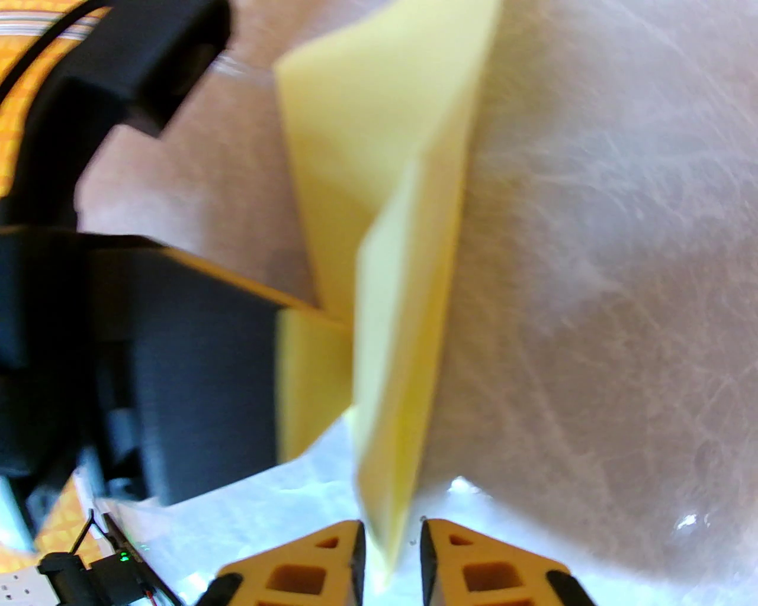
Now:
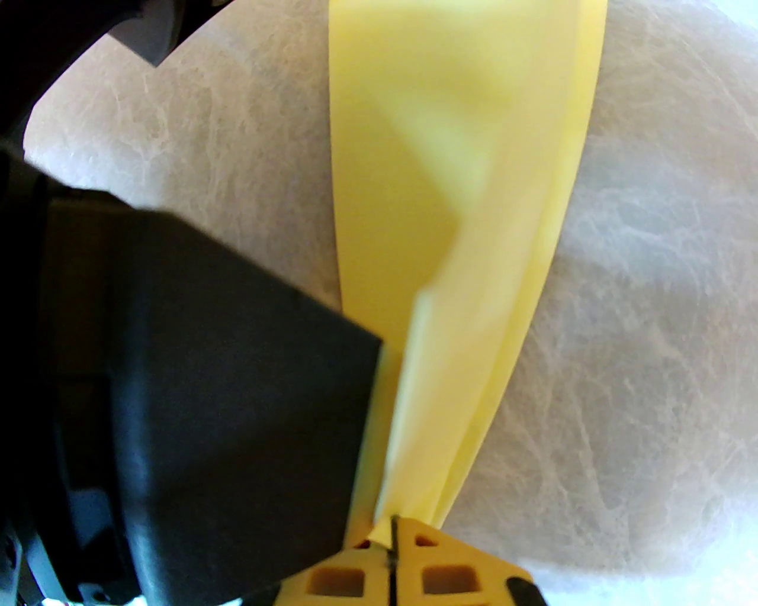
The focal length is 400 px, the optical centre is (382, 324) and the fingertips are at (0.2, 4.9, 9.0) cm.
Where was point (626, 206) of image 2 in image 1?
[534, 157]
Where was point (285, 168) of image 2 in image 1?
[283, 196]
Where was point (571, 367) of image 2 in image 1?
[507, 313]
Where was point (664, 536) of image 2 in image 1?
[651, 489]
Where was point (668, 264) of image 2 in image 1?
[587, 200]
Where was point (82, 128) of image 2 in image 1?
[142, 187]
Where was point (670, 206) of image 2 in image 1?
[580, 145]
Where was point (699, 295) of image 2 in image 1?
[629, 221]
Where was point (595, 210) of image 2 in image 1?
[505, 169]
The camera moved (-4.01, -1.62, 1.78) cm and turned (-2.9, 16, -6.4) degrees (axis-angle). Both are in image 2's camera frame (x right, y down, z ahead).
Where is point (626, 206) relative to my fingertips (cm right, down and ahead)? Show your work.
Match in image 1: (534, 157)
Lens distortion: too large to triangulate
Depth: about 7.8 cm
Right of the camera: about 5.8 cm
Down from the camera: about -2.8 cm
Offset = (right, down, depth) - fingertips = (5.8, -2.8, 7.8) - (0.2, 4.9, 9.0) = (5.6, -7.7, -1.2) cm
Between the fingers? no
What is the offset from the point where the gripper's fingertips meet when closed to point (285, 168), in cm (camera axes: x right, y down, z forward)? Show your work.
Match in image 1: (283, 196)
Lens distortion: small
With the camera's turn undone = (283, 196) rotated by (2.9, -16, 6.4) degrees = (168, 138)
Shift in x = 168 - 285 = -117 px
Pixels from centre = 168 - 382 = -214 px
Depth = (focal length * move right - pixels from centre * move ahead) / shift = (400 * (-4.01) - (-214) * 1.78) / (-117) = (-1604 - (-380.92)) / (-117) = -1223.08 / (-117) = 10.5 cm
Right of the camera: about -2.8 cm
Down from the camera: about -4.4 cm
Offset = (right, down, depth) - fingertips = (-2.8, -4.4, 10.5) - (0.2, 4.9, 9.0) = (-3.0, -9.3, 1.5) cm
Between the fingers? no
